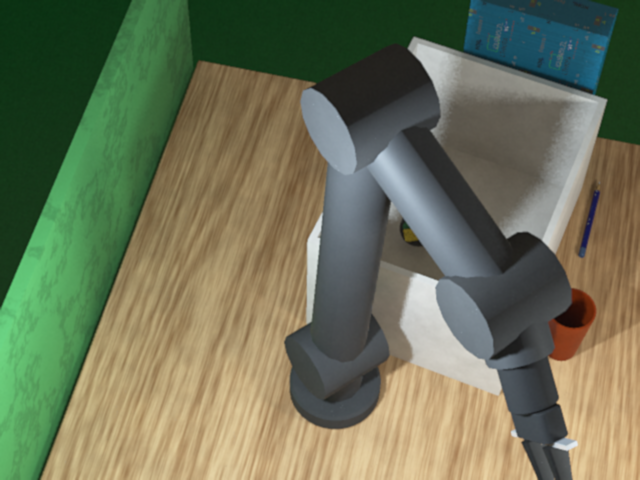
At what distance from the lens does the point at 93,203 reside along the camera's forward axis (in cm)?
198.7

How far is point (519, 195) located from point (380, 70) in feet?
2.770

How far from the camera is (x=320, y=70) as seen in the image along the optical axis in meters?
3.514

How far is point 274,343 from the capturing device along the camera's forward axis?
6.818ft

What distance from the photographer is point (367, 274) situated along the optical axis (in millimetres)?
1697

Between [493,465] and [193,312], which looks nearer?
[493,465]

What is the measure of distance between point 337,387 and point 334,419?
0.088m

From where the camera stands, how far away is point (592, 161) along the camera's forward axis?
2.274 metres

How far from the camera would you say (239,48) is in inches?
139.76

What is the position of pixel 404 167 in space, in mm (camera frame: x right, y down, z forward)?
(86, -74, 1443)

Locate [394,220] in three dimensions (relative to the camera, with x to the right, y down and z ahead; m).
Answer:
(0.115, -0.030, 2.200)

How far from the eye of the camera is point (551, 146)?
2.177 m

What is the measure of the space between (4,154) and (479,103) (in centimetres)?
154.4

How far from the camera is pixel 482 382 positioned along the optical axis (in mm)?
2025

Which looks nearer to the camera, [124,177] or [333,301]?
[333,301]

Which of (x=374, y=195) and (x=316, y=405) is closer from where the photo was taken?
(x=374, y=195)

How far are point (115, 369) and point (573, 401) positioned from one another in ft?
2.163
